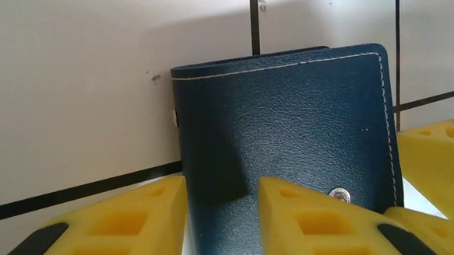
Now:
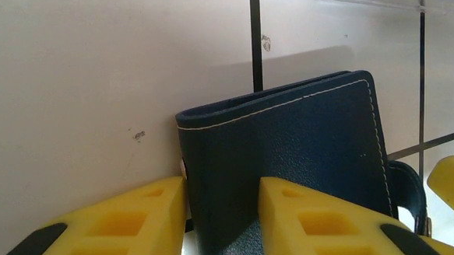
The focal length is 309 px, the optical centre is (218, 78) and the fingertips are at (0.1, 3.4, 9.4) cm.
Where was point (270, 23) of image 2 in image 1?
out of view
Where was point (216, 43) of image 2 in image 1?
[219, 1]
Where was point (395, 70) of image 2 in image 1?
[373, 37]
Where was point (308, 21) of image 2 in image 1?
out of view
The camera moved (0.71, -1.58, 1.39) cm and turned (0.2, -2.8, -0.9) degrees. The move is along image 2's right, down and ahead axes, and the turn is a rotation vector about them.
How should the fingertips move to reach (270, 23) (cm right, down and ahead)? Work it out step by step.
In image 1: out of view, so can't triangulate
Depth ≈ 10.7 cm
Right of the camera = (x − centre x) × depth ÷ focal length = (270 − 218) × 10.7 ÷ 309 = 1.8 cm
Down from the camera = (y − centre y) × depth ÷ focal length = (23 − 78) × 10.7 ÷ 309 = -1.9 cm
Offset = (right, down, depth) − fingertips = (1.8, -1.9, 10.7) − (0.1, 3.4, 9.4) = (1.7, -5.3, 1.3) cm
Between the fingers? no
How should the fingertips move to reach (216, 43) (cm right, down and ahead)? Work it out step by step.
In image 1: (219, 1)
Lens distortion: small
Without the rotation = (219, 1) rotated by (-0.2, 2.8, 0.9) degrees = (235, 2)
Disparity in y = 2 − 43 = -41 px
Pixels from centre = 2 − 78 = -76 px
Depth = (focal length × move down − pixels from centre × move ahead) ÷ disparity = (309 × (-1.58) − (-76) × 1.39) ÷ (-41) = (-488.22 − (-105.64)) ÷ (-41) = -382.58 ÷ (-41) = 9.3 cm
Right of the camera = (x − centre x) × depth ÷ focal length = (216 − 218) × 9.3 ÷ 309 = -0.1 cm
Down from the camera = (y − centre y) × depth ÷ focal length = (43 − 78) × 9.3 ÷ 309 = -1.1 cm
Offset = (right, down, depth) − fingertips = (-0.1, -1.1, 9.3) − (0.1, 3.4, 9.4) = (-0.2, -4.5, -0.1) cm
Between the fingers? no
